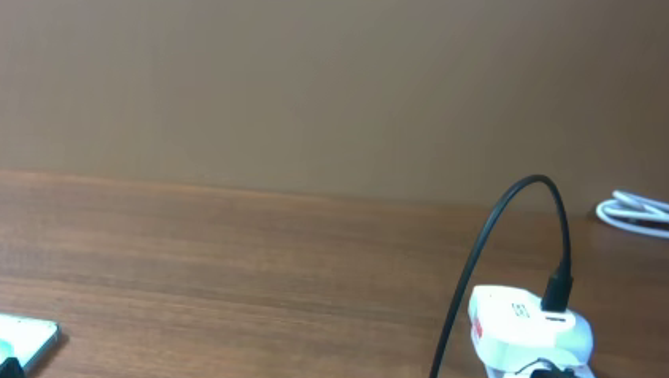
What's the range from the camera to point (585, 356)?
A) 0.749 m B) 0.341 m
B) 0.341 m
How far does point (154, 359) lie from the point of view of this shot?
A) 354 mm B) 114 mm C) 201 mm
A) 354 mm
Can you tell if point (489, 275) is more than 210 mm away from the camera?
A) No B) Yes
B) Yes
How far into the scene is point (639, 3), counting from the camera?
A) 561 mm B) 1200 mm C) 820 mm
A) 561 mm
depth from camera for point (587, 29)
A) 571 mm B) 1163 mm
A) 571 mm
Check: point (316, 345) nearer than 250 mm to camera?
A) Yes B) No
B) No
